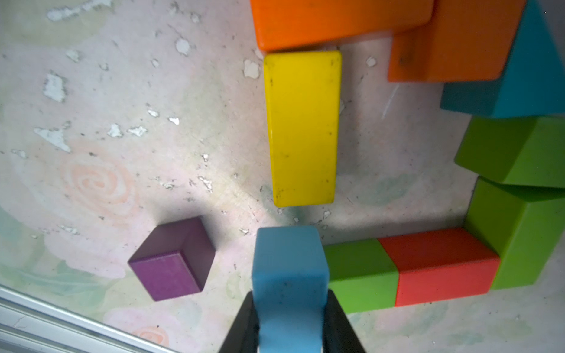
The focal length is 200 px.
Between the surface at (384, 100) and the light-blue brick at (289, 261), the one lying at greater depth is the surface at (384, 100).
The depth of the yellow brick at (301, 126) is 80 mm.
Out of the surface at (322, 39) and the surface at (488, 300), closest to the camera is the surface at (322, 39).
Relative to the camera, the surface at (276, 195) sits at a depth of 91 mm.
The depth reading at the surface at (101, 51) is 90 mm.
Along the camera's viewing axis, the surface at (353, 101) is 105 mm out.
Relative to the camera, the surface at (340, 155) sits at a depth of 116 mm.
